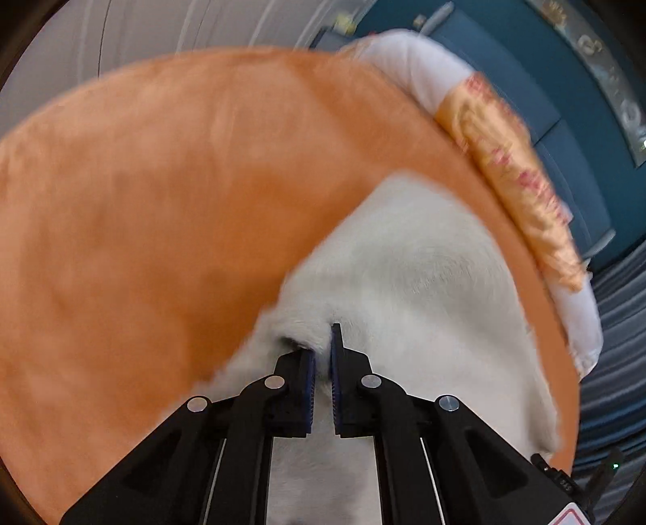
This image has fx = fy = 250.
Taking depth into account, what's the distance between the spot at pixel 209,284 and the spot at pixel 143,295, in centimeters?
3.5 cm

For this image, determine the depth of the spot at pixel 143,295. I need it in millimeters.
95 mm

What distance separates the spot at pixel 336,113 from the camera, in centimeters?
27.0 cm

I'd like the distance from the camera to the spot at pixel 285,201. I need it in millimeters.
164 mm

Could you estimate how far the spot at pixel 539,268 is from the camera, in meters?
0.583 m

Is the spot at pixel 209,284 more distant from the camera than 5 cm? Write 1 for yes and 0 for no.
1

